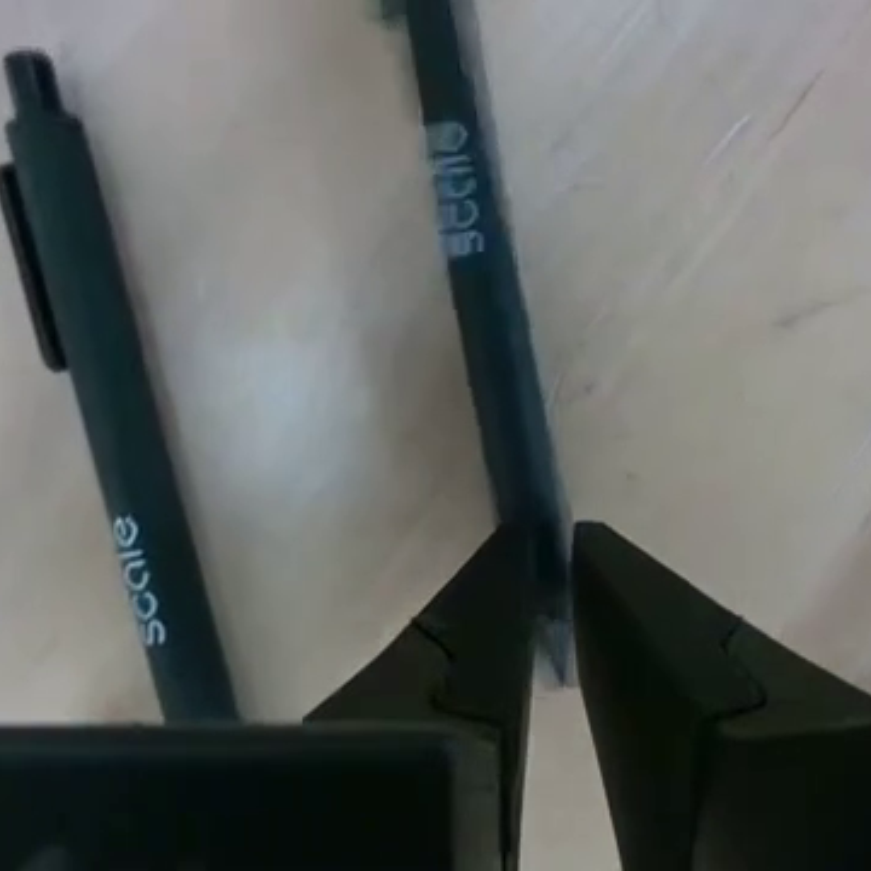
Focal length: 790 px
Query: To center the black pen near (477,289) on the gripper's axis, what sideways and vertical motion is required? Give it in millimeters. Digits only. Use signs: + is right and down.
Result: [-12, -36]
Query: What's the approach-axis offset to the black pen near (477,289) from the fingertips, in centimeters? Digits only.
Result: 1.6
